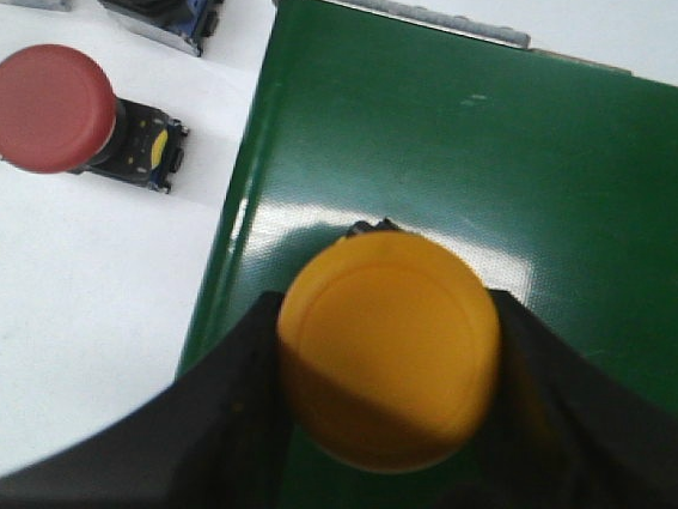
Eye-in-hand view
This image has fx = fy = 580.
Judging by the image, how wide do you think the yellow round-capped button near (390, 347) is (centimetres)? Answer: 3.8 centimetres
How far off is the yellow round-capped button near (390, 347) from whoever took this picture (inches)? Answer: 3.9 inches
